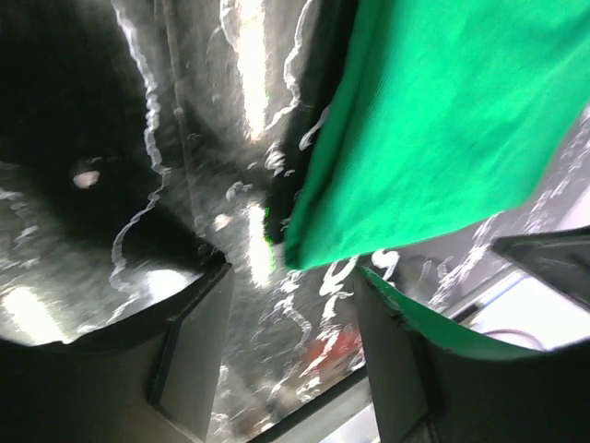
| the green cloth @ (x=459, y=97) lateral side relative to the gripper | right |
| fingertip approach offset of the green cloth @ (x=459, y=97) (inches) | 2.0 |
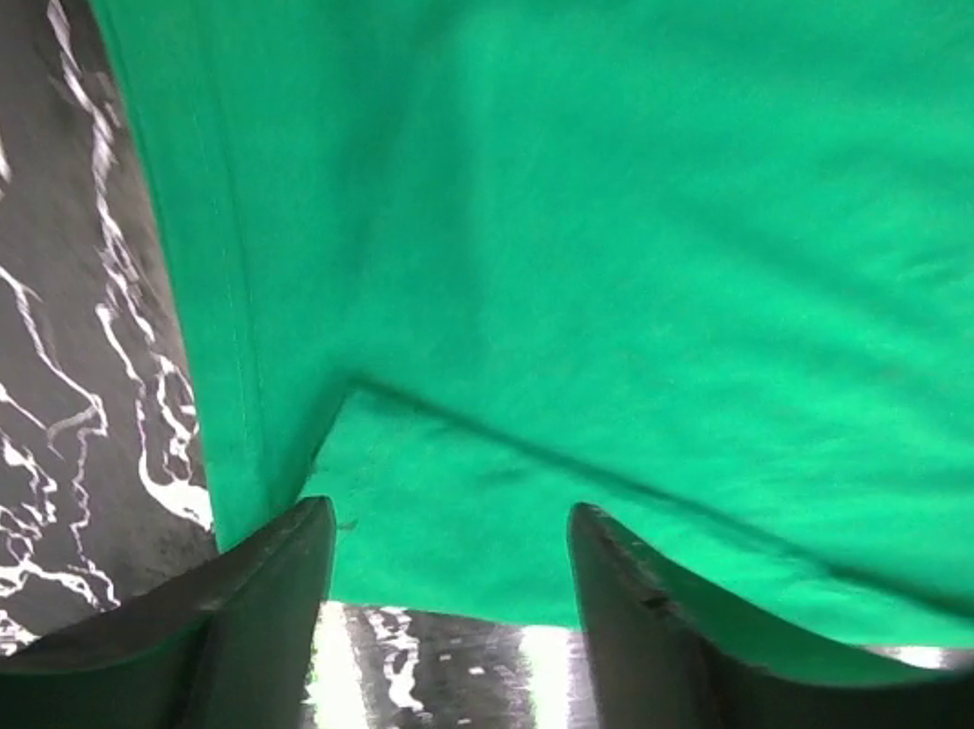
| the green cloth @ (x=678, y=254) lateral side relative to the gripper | right |
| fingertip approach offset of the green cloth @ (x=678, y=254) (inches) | 3.5 |
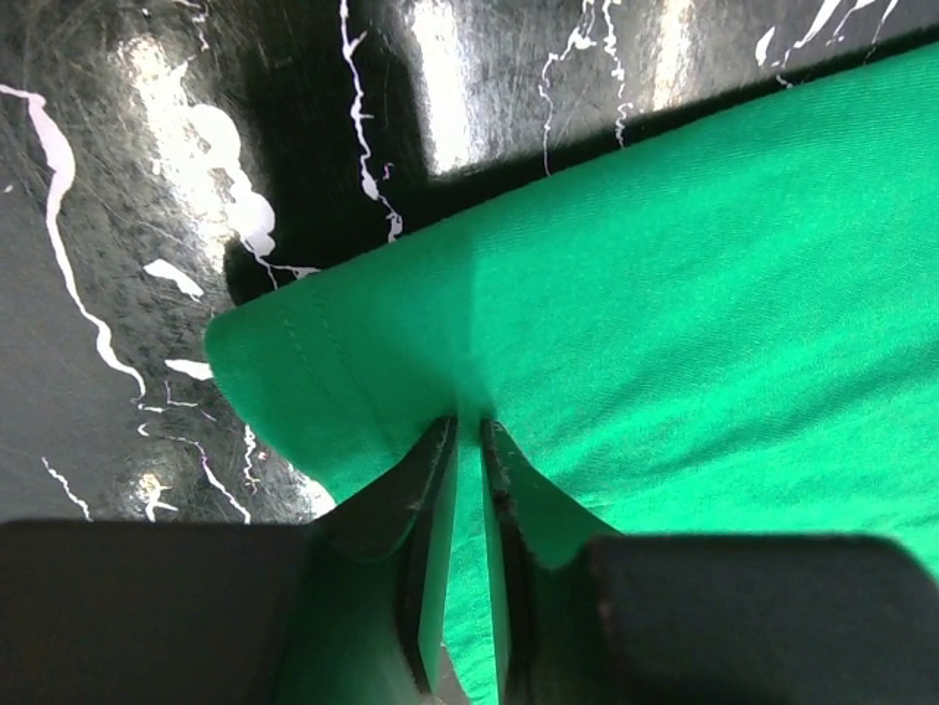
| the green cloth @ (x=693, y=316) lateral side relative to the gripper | right |
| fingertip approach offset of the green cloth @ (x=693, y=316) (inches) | 0.6 |
